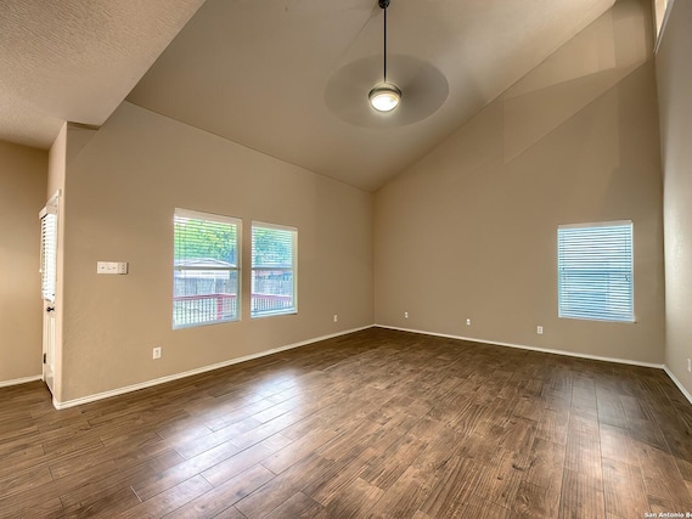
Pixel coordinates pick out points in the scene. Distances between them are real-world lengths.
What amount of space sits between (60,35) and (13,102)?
51.7 inches

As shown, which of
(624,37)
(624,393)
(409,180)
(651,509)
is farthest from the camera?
(409,180)

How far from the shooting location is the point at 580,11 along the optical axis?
156 inches

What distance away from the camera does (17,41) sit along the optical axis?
76.9 inches

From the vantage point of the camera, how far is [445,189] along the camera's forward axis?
5.64 meters

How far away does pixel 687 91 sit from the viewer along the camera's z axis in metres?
2.77

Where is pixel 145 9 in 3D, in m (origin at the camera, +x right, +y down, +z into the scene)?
(-1.12, -1.41, 1.77)

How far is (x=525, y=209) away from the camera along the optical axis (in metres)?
4.77

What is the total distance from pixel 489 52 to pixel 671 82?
2043 millimetres

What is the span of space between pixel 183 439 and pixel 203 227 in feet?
8.07

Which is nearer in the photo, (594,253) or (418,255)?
(594,253)

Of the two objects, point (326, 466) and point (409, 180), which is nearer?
point (326, 466)

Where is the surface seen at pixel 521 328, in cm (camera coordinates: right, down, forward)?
(286, 113, 481)

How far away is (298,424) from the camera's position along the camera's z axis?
2577 millimetres

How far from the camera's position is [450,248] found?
558cm

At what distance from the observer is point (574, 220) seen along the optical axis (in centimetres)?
436

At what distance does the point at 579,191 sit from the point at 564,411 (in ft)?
10.6

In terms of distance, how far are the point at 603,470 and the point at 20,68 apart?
4746 mm

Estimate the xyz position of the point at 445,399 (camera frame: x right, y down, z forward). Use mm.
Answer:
(1016, 1413, 3027)

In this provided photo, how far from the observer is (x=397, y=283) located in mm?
6371

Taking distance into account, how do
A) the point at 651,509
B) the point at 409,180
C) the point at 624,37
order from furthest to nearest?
1. the point at 409,180
2. the point at 624,37
3. the point at 651,509

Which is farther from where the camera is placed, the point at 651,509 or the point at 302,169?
the point at 302,169

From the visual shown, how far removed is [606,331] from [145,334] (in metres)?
5.92
